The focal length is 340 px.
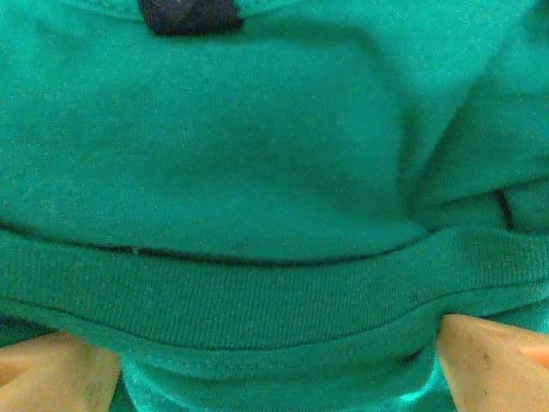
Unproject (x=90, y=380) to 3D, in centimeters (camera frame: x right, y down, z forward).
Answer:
(-4.4, 4.2, 7.9)

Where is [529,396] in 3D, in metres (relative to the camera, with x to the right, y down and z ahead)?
(0.048, 0.036, 0.062)

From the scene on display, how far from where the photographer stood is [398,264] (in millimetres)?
90

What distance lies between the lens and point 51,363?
0.223 feet

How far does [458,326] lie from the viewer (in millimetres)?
84

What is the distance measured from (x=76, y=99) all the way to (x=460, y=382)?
119 mm

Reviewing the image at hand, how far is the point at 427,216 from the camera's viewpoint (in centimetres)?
9.4

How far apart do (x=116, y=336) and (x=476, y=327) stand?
86 millimetres

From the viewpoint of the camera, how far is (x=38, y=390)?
0.062 m

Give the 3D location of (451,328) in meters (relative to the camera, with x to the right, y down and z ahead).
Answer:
(0.046, 0.032, 0.087)

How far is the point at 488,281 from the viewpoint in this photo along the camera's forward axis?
9.1 cm

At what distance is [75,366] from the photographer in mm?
73

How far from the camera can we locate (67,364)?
71 mm

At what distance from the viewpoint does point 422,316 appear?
90 mm

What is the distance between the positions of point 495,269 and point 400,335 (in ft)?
0.106
